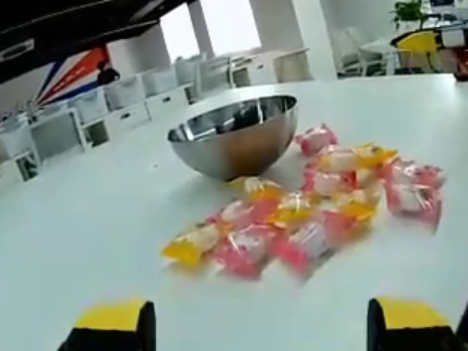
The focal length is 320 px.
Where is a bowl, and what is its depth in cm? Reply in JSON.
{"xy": [236, 140], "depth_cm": 37.7}
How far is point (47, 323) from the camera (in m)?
0.233
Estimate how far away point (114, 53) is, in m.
5.779
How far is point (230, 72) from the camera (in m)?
3.081
